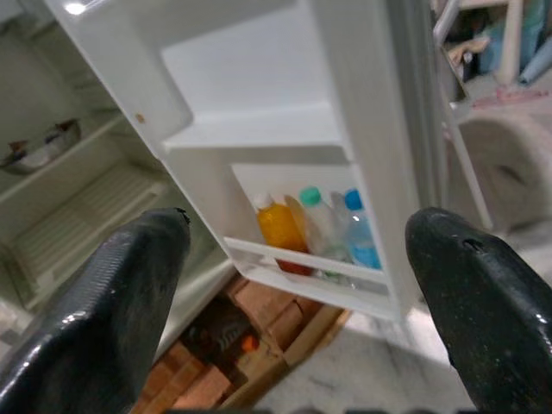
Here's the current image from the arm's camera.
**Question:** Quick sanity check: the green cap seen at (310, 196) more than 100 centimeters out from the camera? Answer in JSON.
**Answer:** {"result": false}

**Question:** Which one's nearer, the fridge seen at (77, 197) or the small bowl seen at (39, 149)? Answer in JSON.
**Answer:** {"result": "small bowl"}

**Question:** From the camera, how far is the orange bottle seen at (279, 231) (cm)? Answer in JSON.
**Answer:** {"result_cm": 58.5}

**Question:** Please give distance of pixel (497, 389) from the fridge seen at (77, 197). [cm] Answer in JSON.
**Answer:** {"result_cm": 91.4}

